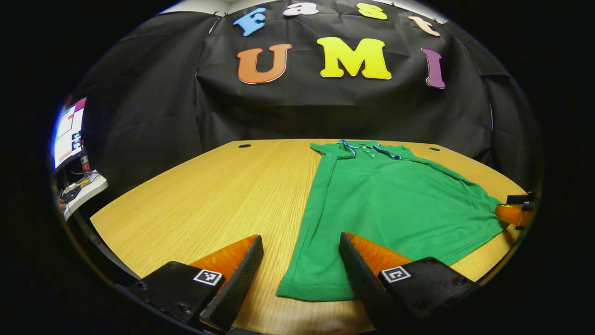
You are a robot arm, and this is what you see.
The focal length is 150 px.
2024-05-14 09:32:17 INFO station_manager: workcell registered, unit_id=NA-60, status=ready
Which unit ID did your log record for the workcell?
NA-60
I'd like to know the distance between pixel (231, 139) and the wooden table at (209, 195). Roughly is fine. Use a full sentence.
Pixel (231, 139) and the wooden table at (209, 195) sit about 66 centimetres from each other.
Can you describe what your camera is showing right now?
A green piece of clothing lies on a wooden table in front of a black backdrop with colourful letters, with gripper fingers in the foreground.
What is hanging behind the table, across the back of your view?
It's a black cloth-like backdrop with colourful letters on it.
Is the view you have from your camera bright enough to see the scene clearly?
Yes, it's well lit.
